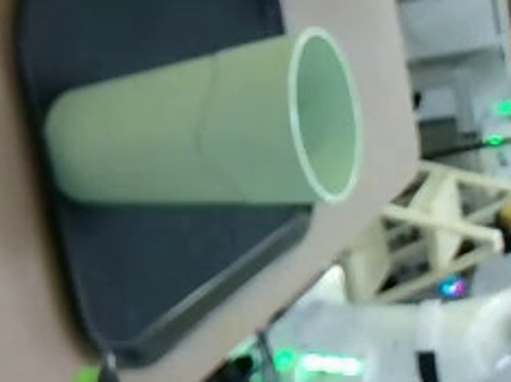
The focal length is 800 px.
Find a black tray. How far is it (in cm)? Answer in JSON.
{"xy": [105, 12], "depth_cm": 50.4}
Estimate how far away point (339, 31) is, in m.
0.878
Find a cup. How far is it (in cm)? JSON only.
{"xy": [241, 125], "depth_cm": 36.7}
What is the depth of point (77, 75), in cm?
46.9
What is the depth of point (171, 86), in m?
0.397
